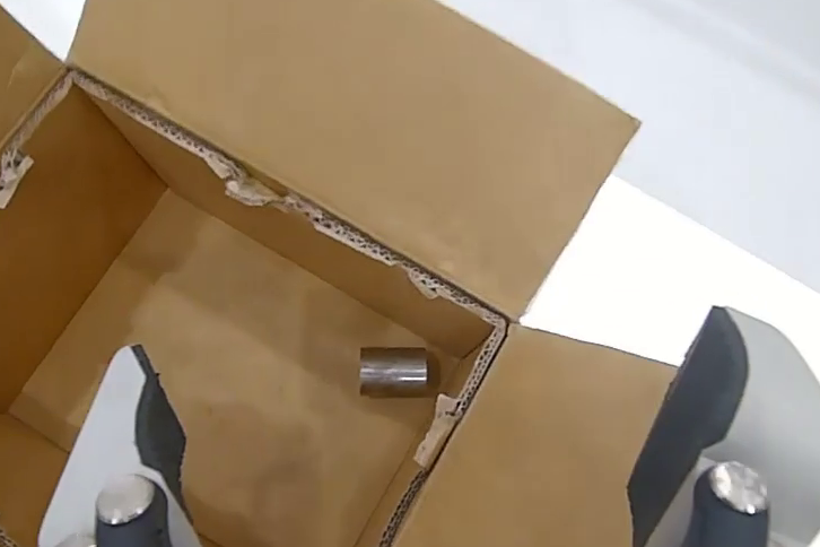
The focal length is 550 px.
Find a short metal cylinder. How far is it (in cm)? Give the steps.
Pixel: (392, 372)
Opposite edges: (359, 372), (439, 372)
Apparent size = 439 - 359 = 80 px
True size ≈ 6.0 cm
Depth = focal length · true size / apparent size = 550 · 6.0 / 80 = 41.2 cm
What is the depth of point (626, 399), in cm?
28.8
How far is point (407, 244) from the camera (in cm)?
29.2
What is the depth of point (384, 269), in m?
0.321
